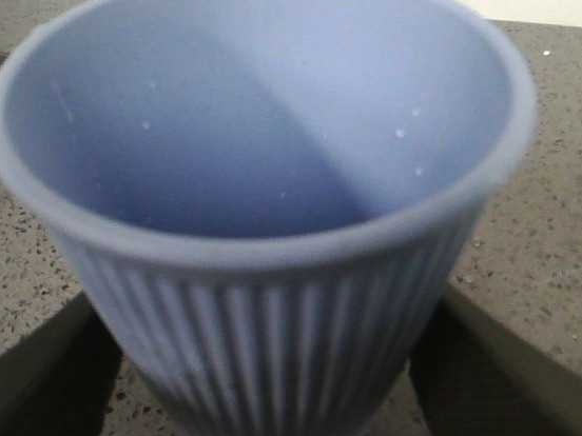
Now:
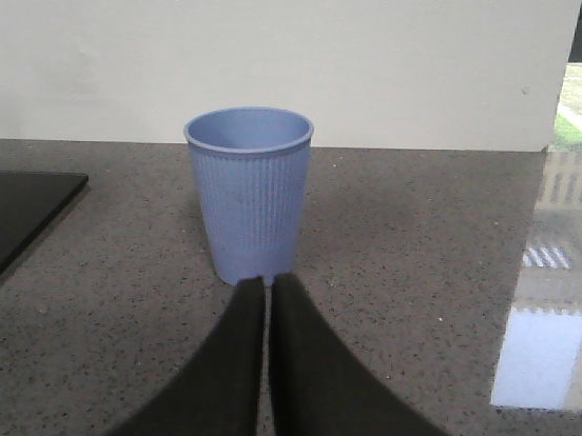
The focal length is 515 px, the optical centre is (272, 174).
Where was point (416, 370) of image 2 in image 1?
out of view
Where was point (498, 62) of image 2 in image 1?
out of view
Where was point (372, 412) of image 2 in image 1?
on the gripper
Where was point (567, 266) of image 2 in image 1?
out of view
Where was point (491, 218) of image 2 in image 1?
out of view
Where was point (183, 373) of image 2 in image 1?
on the gripper
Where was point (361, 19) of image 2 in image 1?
out of view
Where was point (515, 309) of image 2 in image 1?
out of view
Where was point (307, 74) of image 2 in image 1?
out of view
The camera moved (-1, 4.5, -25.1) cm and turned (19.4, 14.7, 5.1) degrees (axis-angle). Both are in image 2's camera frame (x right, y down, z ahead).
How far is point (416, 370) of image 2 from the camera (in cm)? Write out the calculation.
In image 1: out of view, so can't triangulate
Depth by eye ~ 28.6 cm
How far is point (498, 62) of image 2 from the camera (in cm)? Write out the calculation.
In image 1: out of view, so can't triangulate
Depth by eye ~ 52.2 cm
